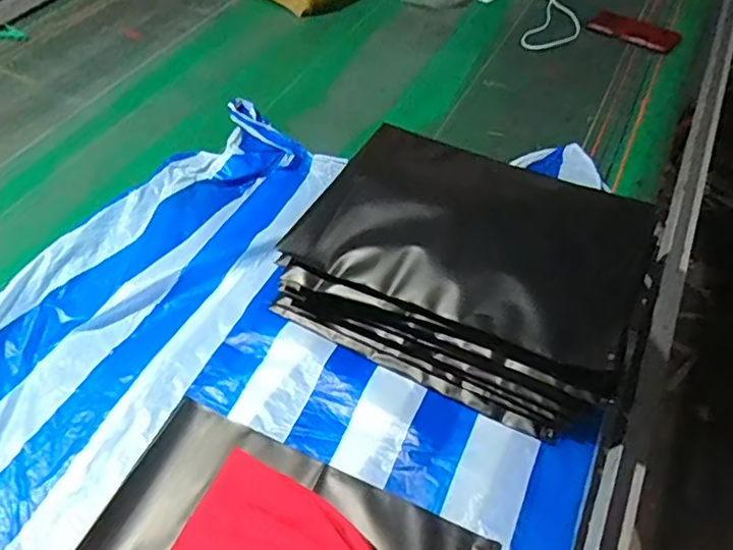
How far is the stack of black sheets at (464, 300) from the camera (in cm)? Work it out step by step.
Opposite edges: (277, 243), (626, 347)
Physical size: about 41.0 cm
Size in the image = sqrt((626 - 277)^2 + (347 - 243)^2) = 364 px
Focal length: about 600 px
Distance from the camera = focal length * physical size / size in the image = 600 * 41.0 / 364 = 67.6 cm
